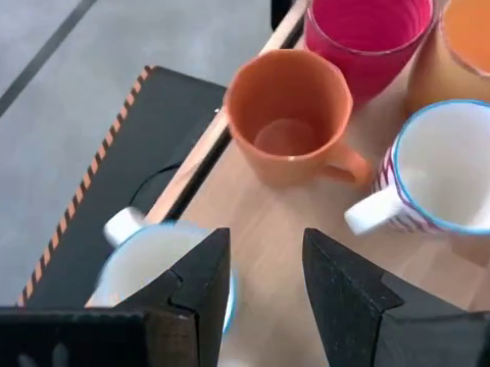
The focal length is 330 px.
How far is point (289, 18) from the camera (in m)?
0.385
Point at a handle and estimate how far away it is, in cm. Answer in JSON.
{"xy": [378, 208], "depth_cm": 20.3}
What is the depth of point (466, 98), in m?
0.230
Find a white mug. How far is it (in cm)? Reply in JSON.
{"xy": [459, 185], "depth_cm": 19.1}
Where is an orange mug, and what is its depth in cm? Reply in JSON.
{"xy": [287, 96], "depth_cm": 27.4}
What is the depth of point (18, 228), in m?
1.283
